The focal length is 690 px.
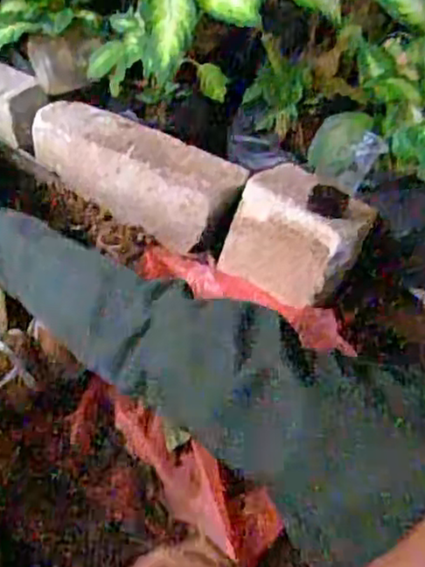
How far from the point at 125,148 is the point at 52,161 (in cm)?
14.4

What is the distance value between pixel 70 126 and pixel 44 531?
1.663 feet

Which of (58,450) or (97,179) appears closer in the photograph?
(58,450)

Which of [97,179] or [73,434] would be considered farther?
[97,179]

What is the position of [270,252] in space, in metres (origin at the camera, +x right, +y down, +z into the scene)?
(0.068, -0.041, 0.847)

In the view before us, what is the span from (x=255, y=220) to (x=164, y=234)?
5.76 inches

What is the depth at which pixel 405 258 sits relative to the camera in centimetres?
87.9

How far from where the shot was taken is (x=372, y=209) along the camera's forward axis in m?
0.854

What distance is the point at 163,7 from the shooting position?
2.523 feet

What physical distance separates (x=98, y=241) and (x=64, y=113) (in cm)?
18.8

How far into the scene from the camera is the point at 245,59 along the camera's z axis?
921mm

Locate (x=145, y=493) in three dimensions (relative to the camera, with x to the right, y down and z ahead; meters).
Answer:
(-0.071, 0.208, 0.739)

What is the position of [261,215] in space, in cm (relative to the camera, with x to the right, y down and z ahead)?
(5.8, -8.4, 83.3)

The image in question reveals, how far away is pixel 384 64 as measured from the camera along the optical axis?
82.8 centimetres

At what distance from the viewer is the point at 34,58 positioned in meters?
0.946

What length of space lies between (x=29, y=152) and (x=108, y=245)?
7.58 inches

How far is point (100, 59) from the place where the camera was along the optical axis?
0.934m

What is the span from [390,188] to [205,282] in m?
0.257

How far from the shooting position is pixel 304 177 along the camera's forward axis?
2.844 ft

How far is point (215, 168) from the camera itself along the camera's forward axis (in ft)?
2.838
